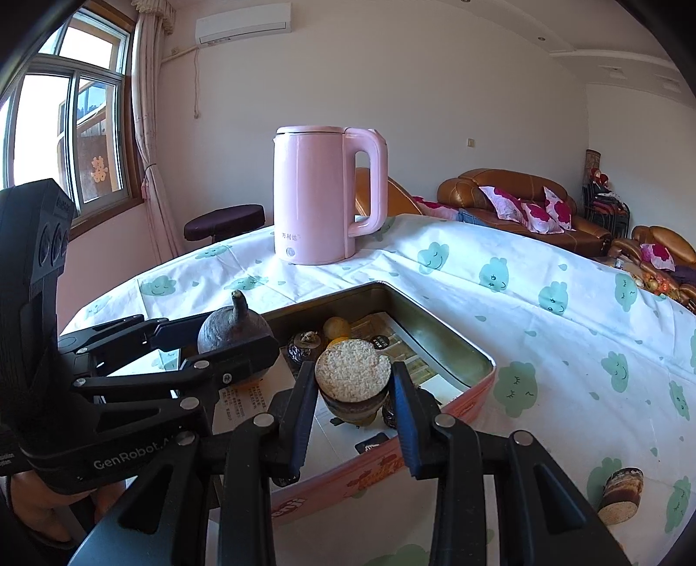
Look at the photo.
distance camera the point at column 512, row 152 about 89.1 in
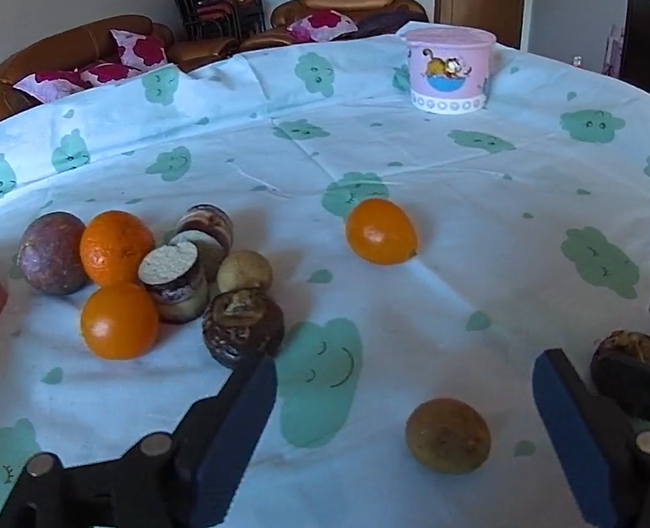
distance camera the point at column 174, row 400 about 6.8 in
